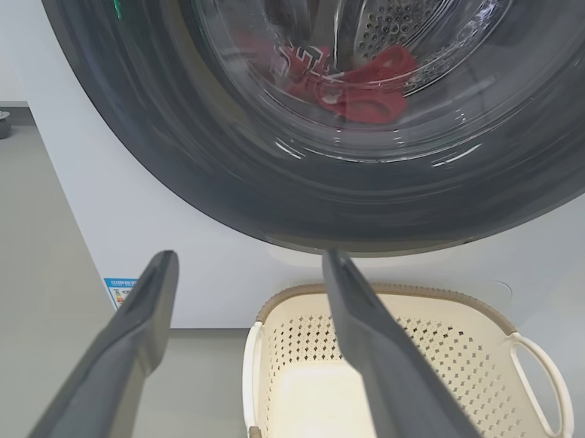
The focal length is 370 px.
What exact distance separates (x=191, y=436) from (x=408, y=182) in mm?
364

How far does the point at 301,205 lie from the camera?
1.032 feet

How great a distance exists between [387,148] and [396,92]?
0.066 meters

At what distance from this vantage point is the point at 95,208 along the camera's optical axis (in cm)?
33.4

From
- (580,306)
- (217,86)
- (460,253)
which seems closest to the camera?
(217,86)

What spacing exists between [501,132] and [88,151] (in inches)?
13.48

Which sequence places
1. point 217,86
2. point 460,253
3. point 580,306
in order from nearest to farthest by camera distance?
point 217,86, point 460,253, point 580,306

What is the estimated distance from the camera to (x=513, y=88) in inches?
12.29

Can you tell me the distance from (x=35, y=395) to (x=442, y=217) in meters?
0.504

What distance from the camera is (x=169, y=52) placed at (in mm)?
237

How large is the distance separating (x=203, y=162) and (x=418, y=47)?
23.6cm

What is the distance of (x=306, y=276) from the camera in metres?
0.428

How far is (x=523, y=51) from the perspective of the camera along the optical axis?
0.304m

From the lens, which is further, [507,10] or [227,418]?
[227,418]

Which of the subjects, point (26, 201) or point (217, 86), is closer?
point (217, 86)

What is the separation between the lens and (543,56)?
297 mm

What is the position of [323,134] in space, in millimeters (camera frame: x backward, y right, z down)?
(-334, 26, -75)

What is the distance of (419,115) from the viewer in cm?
34.8

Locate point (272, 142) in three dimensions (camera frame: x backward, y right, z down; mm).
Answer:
(-306, -17, -63)

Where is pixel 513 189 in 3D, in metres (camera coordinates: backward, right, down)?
(-0.319, 0.176, -0.024)

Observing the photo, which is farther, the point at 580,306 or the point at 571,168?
the point at 580,306

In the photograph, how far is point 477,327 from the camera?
1.415 ft

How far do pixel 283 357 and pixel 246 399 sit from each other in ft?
0.530
